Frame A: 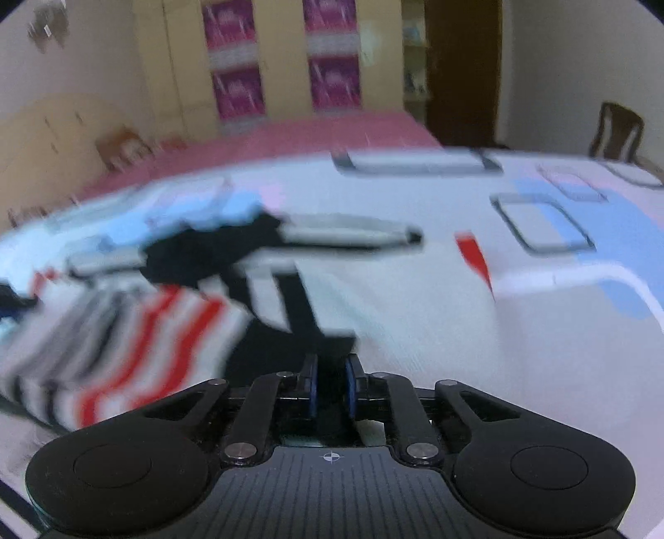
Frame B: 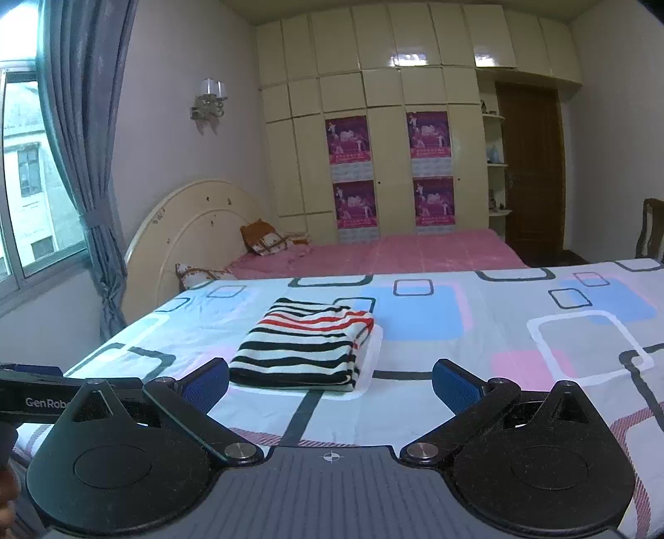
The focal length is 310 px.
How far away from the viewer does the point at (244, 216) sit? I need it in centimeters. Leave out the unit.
228.7
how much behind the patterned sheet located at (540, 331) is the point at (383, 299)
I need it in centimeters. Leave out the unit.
26.2
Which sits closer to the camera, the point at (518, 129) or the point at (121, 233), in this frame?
point at (121, 233)
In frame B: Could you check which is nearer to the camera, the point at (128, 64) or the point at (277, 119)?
point at (128, 64)
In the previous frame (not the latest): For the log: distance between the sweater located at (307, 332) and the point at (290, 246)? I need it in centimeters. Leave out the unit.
10.1
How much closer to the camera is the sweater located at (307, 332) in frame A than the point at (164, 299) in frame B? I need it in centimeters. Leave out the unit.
123.4
